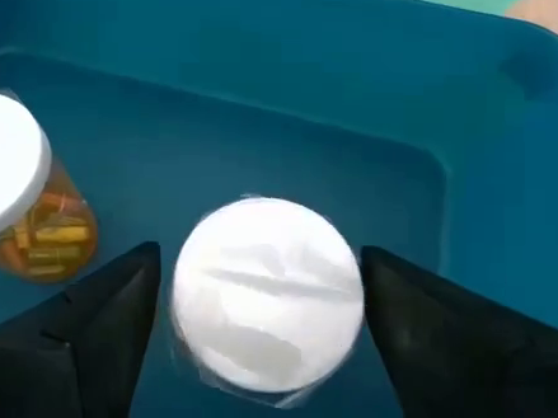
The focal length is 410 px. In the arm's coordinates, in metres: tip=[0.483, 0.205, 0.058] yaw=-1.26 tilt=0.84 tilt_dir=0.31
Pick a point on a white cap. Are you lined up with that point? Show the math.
White cap: at (266, 291)
Spot straight below the gripper: (261, 265)
Offset right in the picture ~ -0.001 m
Offset up in the picture ~ -0.011 m
Picture right, in the arm's axes = (cos(yaw), sin(yaw)) = (cos(-1.26), sin(-1.26)) = (0.306, -0.952)
Picture up, in the arm's axes = (-sin(yaw), cos(yaw)) = (0.952, 0.306)
Move = offset right * picture right + offset up * picture up = -0.001 * (0.306, -0.952) + (-0.011) * (0.952, 0.306) = (-0.011, -0.002) m
Goal = tip + move = (0.483, 0.205) + (-0.011, -0.002) = (0.472, 0.203) m
Distance to move = sqrt((-0.011)**2 + (-0.002)**2) = 0.011 m
Lined up (within 0.02 m)? 0.011 < 0.02, so yes
